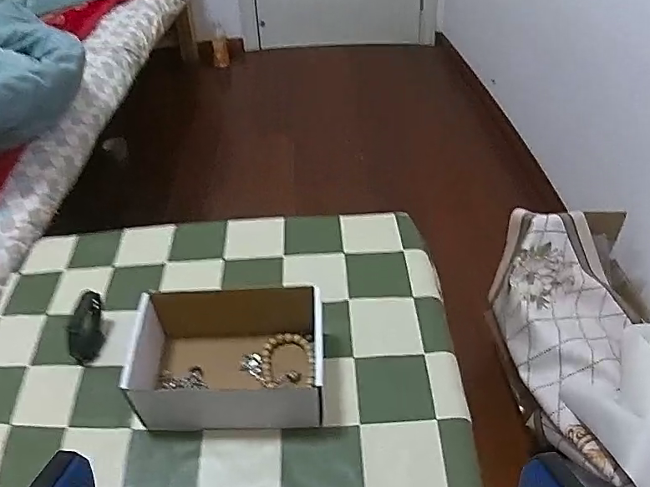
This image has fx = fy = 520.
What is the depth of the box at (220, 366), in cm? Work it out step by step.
Actual size ≈ 14.1 cm
Opposite edges: (218, 290), (223, 428)
Size in pixels = √((223 - 218)² + (428 - 290)²) = 138 px
Depth = focal length · actual size / size in pixels = 520 · 14.1 / 138 = 53.1 cm
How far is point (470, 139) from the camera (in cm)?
168.5
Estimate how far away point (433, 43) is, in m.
2.297
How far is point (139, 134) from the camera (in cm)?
178.9
